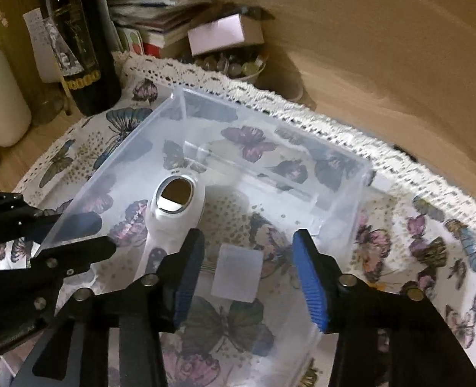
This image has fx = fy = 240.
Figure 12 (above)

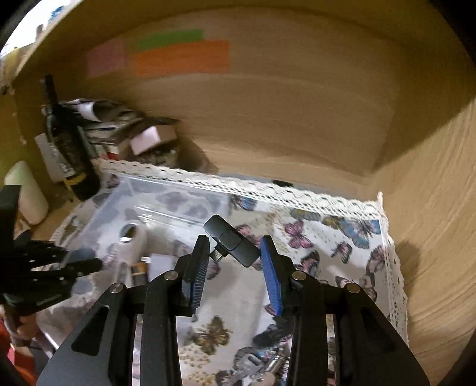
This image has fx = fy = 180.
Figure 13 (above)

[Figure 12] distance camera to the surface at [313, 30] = 22.7 cm
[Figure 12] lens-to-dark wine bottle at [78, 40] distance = 17.9 cm
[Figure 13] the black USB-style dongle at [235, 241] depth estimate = 12.8 cm
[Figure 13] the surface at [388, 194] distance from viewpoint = 23.9 cm
